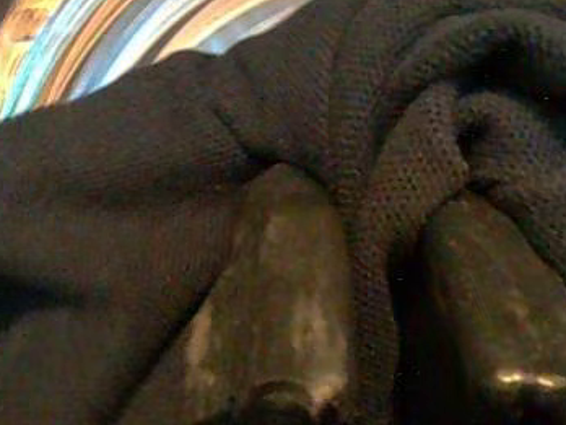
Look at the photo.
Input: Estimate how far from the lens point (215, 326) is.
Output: I'd estimate 6.4 cm.
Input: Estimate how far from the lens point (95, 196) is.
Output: I'd estimate 10.3 cm.
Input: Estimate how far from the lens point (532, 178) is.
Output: I'd estimate 7.4 cm.
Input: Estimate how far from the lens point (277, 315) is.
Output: I'd estimate 6.2 cm.
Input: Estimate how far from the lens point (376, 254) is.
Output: I'd estimate 7.7 cm.
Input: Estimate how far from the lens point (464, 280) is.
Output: I'd estimate 6.6 cm.
